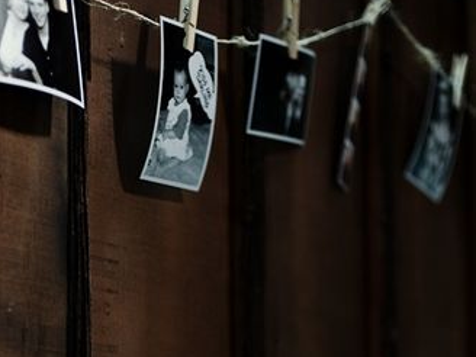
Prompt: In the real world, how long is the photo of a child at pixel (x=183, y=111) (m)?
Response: 0.14m

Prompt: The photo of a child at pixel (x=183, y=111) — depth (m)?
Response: 1.48m

